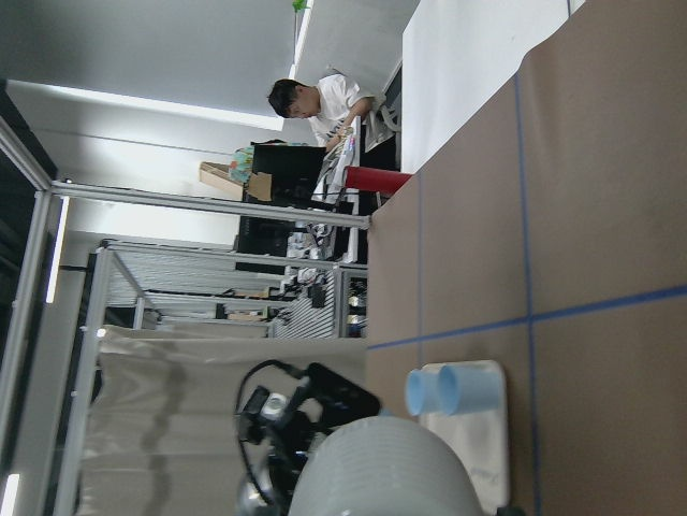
How far is pixel column 488, row 16 located from pixel column 528, row 30?
[A] 0.1 meters
[B] 0.2 meters

[B] 0.2 meters

Is the gap between the camera and pixel column 310, row 172 smaller than 1.3 meters?
[A] Yes
[B] No

[B] No

How far away does pixel column 528, row 30 sit from the point where this was shot?
[A] 1.0 meters
[B] 1.6 meters
[C] 2.6 meters

[A] 1.0 meters

Give me the range from the camera to pixel column 488, row 16.
[A] 1.1 meters
[B] 1.7 meters

[A] 1.1 meters

In this picture, how far from the camera is pixel column 144, row 419?
[A] 1.8 meters
[B] 0.2 meters
[C] 0.4 meters
[D] 0.9 meters

[A] 1.8 meters

Work out how far pixel column 130, row 346 is from the camera's viewpoint.
[A] 1.9 meters
[B] 0.4 meters
[C] 0.9 meters

[A] 1.9 meters

